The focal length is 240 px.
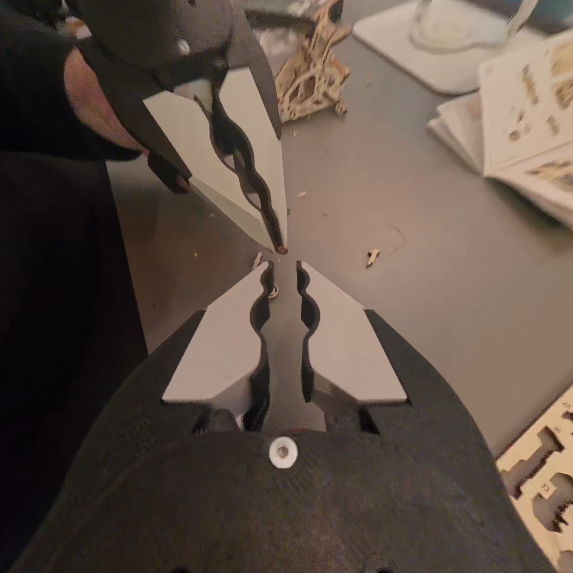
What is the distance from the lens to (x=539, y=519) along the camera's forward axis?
0.415ft

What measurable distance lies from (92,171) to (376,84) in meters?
0.362

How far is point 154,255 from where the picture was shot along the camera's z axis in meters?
0.224

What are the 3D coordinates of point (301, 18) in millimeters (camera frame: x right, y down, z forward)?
(22, -389, 348)

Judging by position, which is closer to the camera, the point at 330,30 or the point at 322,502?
the point at 322,502

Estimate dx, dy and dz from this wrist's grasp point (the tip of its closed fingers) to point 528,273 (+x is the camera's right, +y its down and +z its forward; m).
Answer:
(0.185, 0.005, 0.032)

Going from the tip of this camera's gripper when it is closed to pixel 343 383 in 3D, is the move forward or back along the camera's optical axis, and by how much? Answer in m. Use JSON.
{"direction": "back", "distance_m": 0.085}

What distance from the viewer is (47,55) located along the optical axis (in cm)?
16.2

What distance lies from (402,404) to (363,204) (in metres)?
0.202

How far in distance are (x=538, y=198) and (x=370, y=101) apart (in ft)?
0.687

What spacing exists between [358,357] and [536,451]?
15.5cm

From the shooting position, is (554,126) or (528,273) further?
(554,126)

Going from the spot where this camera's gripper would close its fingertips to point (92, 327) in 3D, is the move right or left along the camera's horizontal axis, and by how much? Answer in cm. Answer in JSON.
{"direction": "left", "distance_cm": 16.0}

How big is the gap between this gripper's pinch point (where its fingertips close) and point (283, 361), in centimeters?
7.3

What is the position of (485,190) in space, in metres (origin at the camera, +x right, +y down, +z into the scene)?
(0.182, -0.088, 0.220)

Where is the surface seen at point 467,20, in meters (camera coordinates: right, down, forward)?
(0.250, -0.367, 0.332)

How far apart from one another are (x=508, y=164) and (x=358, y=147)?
139mm

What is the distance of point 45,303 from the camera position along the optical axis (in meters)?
0.176

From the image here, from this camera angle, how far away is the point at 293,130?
282 millimetres

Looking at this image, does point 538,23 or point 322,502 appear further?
point 538,23

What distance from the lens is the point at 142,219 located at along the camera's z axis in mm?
244

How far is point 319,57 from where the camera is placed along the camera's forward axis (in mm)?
246

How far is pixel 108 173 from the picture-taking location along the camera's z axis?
28.0cm

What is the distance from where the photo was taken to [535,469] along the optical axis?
13.5 centimetres

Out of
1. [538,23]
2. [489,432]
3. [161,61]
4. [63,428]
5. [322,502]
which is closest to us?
[322,502]

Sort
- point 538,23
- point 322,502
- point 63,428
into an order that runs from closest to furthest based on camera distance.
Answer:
point 322,502 → point 63,428 → point 538,23

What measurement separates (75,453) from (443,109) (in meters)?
0.440
